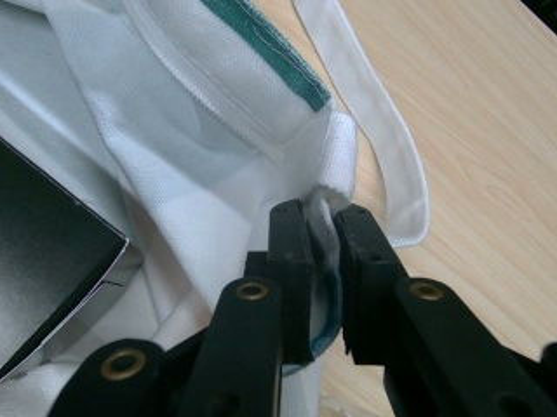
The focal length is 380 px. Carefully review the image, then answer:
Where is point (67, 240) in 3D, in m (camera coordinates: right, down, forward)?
(-0.057, 0.009, 0.103)

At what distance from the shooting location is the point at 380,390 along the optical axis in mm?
178

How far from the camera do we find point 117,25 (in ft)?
0.485

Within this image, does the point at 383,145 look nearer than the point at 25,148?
No

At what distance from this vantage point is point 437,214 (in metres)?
0.216

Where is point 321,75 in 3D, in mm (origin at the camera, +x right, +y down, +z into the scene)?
(25, -77, 219)

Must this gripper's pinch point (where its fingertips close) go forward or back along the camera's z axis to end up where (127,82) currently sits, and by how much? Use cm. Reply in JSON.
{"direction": "forward", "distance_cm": 2.1}

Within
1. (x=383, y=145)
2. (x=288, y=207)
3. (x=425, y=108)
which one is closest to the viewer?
(x=288, y=207)

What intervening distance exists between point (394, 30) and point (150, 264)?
210 millimetres

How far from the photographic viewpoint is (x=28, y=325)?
0.317 ft

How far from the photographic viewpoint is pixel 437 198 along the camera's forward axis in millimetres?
219

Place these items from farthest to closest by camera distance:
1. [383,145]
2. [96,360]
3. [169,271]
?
[383,145] > [169,271] > [96,360]

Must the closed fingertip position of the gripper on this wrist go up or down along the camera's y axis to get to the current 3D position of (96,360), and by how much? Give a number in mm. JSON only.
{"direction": "down", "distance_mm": 17}

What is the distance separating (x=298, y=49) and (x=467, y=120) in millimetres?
119

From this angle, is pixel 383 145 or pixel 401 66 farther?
pixel 401 66

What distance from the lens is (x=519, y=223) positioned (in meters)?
0.233

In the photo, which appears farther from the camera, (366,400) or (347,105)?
(347,105)

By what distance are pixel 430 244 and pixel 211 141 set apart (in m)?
0.133

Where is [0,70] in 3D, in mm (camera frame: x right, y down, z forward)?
(-121, -60, 165)

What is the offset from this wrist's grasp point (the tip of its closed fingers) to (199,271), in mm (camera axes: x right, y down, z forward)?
(-35, 13, 3)

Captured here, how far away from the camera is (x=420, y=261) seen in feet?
0.669

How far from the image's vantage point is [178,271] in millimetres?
159

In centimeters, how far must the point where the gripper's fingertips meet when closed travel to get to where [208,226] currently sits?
3.8

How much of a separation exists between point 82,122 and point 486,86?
0.825 ft

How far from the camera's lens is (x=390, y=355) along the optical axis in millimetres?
74

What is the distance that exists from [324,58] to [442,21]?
105mm

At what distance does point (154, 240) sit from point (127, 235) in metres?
0.011
